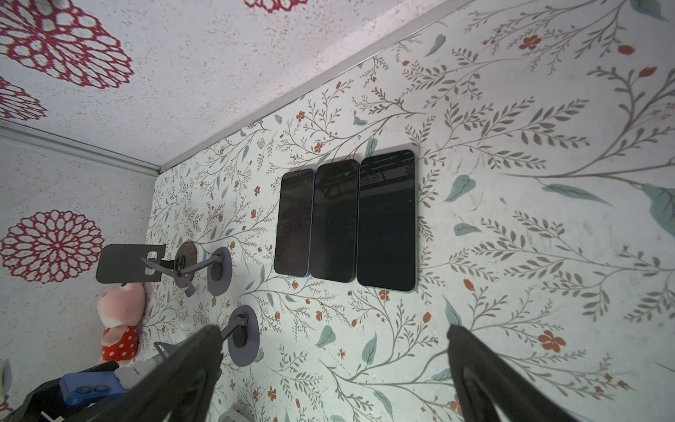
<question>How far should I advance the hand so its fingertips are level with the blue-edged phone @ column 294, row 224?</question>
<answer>Estimated 23.9 cm.</answer>
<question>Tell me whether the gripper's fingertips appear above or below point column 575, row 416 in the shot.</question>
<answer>The gripper's fingertips appear above point column 575, row 416 in the shot.</answer>
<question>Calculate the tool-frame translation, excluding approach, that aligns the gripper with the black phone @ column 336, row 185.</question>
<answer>To line the gripper up with the black phone @ column 336, row 185 in its own frame, it should move 0.5 cm to the right and 3.4 cm down.</answer>
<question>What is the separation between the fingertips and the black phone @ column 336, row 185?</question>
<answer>My estimate: 23.6 cm.</answer>
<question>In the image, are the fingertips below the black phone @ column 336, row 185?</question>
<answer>Yes.</answer>
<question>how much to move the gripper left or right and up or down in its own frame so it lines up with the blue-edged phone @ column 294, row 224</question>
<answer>It's 5.8 cm to the left and 9.5 cm down.</answer>
